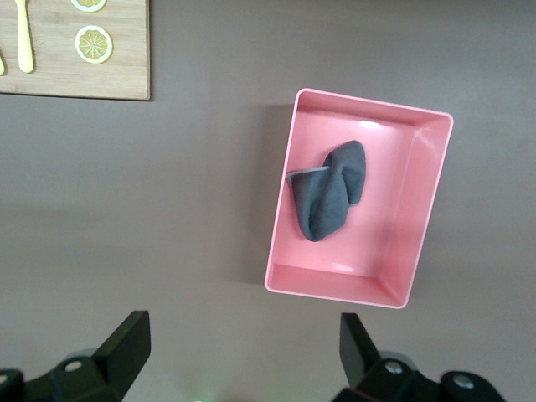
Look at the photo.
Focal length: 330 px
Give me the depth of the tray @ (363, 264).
The tray @ (363, 264) sits about 24.8 inches away.
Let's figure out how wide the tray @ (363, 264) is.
I'd estimate 10.1 inches.
